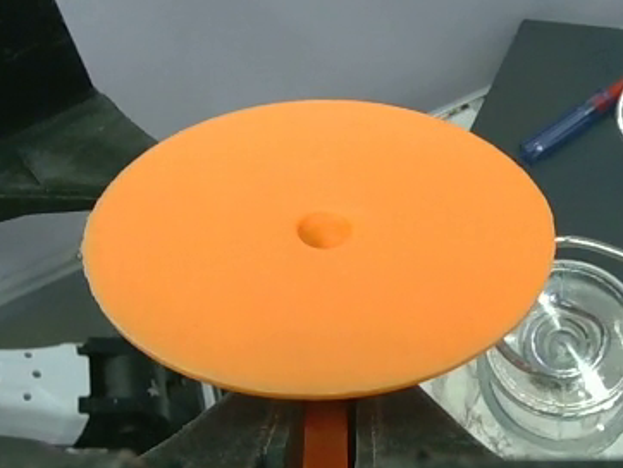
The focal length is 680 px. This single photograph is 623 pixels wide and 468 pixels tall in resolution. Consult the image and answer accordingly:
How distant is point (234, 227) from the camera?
0.357 ft

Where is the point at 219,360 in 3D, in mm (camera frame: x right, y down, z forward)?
(-12, 17, 89)

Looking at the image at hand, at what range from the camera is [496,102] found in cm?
66.7

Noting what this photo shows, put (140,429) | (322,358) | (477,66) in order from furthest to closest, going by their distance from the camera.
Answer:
1. (477,66)
2. (140,429)
3. (322,358)

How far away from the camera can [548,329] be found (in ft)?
0.754

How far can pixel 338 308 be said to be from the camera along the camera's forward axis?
9.5 cm

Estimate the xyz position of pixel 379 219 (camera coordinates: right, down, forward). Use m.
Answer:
(0.011, -0.002, 0.110)

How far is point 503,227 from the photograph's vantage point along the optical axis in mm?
107

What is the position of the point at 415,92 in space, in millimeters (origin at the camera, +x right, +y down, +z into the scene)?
(120, -162, 768)

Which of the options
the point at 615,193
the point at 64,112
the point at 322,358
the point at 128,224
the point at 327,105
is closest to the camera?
the point at 322,358

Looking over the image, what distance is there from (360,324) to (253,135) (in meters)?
0.050

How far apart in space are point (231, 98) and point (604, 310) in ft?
1.813

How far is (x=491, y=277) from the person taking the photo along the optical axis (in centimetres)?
9.8

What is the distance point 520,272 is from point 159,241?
5.5 centimetres

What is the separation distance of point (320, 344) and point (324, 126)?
0.175ft

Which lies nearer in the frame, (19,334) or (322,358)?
(322,358)

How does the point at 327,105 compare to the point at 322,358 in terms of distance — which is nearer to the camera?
the point at 322,358

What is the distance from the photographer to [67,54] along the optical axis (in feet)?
0.696

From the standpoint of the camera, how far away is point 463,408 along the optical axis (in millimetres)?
560

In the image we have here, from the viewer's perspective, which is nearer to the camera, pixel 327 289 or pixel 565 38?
pixel 327 289

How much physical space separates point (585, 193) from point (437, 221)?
0.522 m

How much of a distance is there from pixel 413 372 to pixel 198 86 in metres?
0.645

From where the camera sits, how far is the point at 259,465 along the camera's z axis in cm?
7.4
